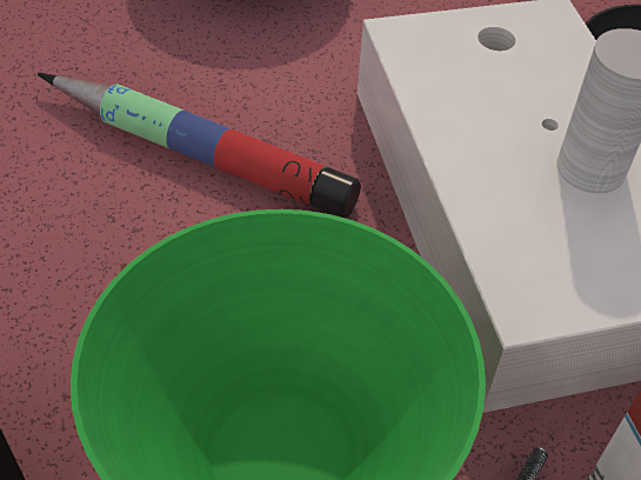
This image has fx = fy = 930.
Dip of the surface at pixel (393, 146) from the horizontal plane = 90°
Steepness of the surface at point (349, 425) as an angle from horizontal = 53°
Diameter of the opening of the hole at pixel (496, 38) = 1.4 centimetres
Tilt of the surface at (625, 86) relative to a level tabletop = 90°
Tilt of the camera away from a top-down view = 40°
